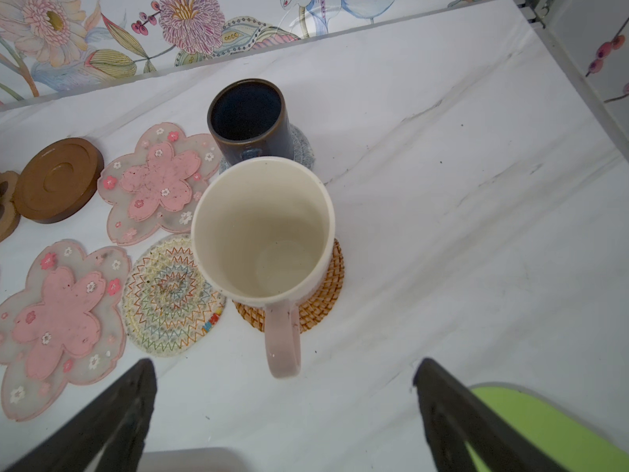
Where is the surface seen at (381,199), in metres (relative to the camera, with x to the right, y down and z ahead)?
(0.062, -0.034, 0.264)

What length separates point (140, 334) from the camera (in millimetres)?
226

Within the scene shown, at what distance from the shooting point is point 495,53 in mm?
319

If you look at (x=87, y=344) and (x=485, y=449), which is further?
(x=87, y=344)

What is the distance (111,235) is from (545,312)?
1.308ft

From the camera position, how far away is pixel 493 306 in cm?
22.9

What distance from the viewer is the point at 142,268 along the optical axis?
24.6 centimetres

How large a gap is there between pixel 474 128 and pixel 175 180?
0.323 meters

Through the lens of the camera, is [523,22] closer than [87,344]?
No

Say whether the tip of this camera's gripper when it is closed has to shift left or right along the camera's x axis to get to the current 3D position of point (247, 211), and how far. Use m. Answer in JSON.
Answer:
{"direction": "left", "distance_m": 0.036}

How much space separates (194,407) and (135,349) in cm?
7.3

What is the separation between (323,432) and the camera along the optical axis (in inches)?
8.03

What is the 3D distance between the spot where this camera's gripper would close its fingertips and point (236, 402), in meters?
0.148

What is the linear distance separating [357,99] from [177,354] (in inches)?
12.20

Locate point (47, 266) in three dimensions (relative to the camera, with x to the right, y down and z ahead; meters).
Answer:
(-0.289, 0.032, 0.253)

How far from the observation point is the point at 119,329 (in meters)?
0.229

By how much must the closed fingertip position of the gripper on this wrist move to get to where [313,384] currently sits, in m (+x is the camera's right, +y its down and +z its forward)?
(0.011, 0.062, 0.118)

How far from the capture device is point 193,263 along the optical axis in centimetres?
24.5

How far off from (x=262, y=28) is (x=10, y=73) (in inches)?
15.73

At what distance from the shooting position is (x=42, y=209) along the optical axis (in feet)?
0.879

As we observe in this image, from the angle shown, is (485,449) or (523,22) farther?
(523,22)

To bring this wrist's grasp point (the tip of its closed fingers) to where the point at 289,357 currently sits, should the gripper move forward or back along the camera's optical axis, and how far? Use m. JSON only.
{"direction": "forward", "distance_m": 0.040}

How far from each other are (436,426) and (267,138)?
0.177 m

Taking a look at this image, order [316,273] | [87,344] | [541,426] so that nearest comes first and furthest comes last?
[316,273] < [541,426] < [87,344]

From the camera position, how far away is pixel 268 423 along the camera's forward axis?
0.206 m

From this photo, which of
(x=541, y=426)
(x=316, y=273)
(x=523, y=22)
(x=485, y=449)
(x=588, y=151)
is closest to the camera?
(x=485, y=449)

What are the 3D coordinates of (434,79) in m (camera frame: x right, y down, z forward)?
(0.134, -0.167, 0.312)
